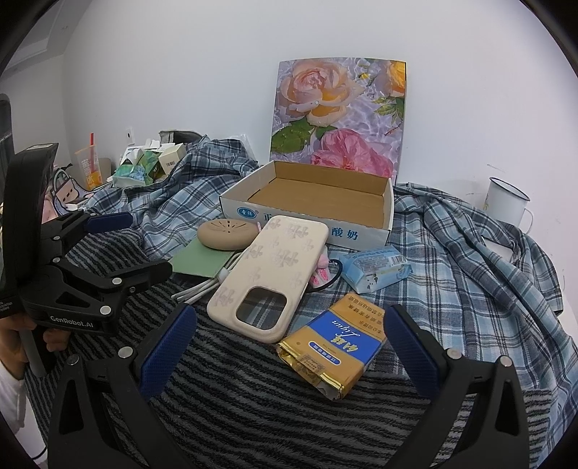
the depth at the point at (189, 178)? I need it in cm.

Roughly 46.3 centimetres.

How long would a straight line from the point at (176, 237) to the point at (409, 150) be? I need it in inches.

Around 19.4 inches.

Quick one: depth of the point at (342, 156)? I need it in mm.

Roughly 429 millimetres.

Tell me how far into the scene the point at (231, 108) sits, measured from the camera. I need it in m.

Estimated at 0.541 metres.

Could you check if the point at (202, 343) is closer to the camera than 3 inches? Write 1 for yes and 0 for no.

0

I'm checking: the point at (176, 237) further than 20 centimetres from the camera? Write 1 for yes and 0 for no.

1

